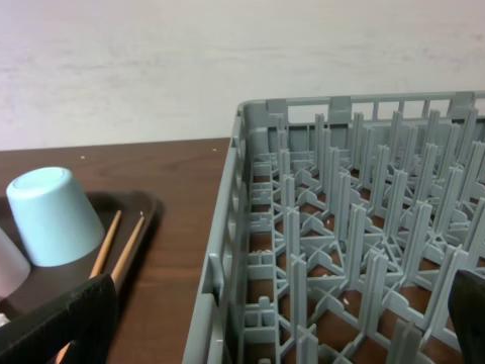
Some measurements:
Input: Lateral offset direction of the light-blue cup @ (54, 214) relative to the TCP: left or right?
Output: left
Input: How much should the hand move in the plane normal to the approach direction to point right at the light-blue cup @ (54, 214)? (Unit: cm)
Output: 22.1 cm to the left, 8.8 cm down
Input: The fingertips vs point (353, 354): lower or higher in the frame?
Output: higher
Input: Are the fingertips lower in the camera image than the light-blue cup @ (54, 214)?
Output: yes
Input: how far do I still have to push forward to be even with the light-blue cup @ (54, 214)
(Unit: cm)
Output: roughly 19.7 cm
